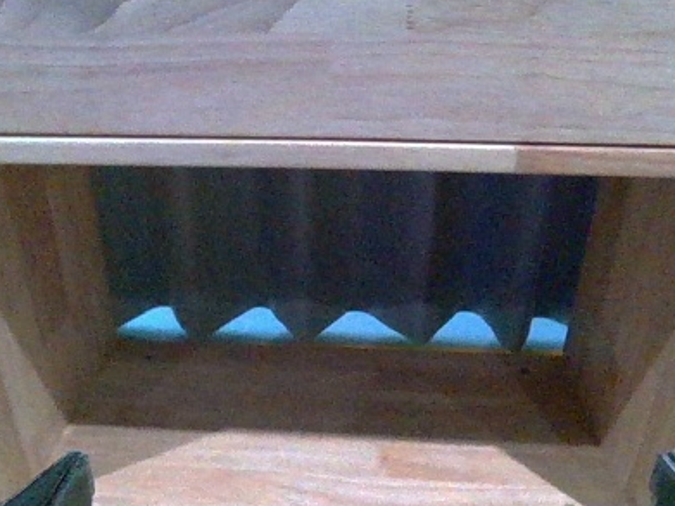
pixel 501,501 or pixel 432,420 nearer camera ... Pixel 501,501
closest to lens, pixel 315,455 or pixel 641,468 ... Pixel 641,468
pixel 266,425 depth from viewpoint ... 715 millimeters
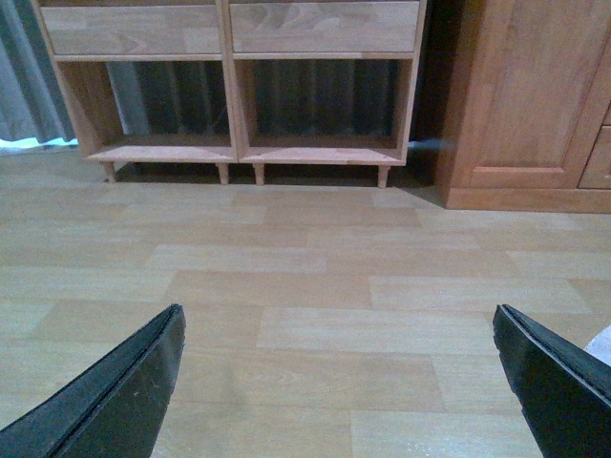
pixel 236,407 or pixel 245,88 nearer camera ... Pixel 236,407
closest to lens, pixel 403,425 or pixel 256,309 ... Pixel 403,425
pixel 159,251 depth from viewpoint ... 1036 millimeters
